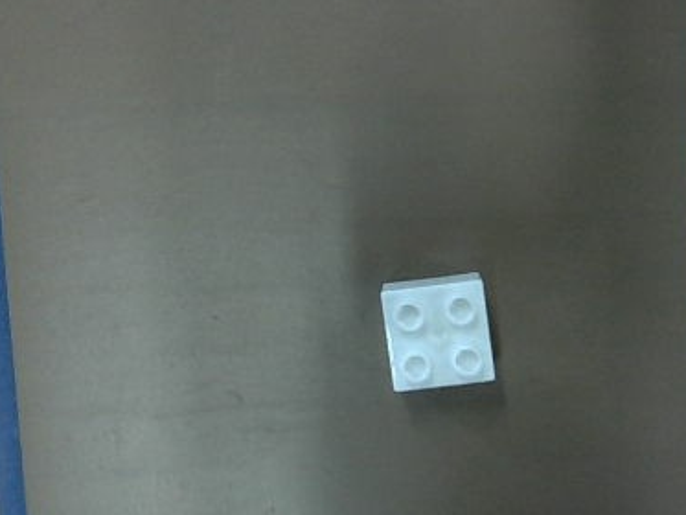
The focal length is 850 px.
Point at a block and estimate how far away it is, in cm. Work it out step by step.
Location: (434, 317)
Opposite edges: (431, 278), (444, 387)
Size in pixels = √((444 - 431)² + (387 - 278)²) = 110 px
True size ≈ 3.4 cm
Distance = focal length × true size / size in pixels = 850 × 3.4 / 110 = 26.3 cm
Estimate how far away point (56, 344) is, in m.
0.286
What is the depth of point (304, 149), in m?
0.279
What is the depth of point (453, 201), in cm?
28.0
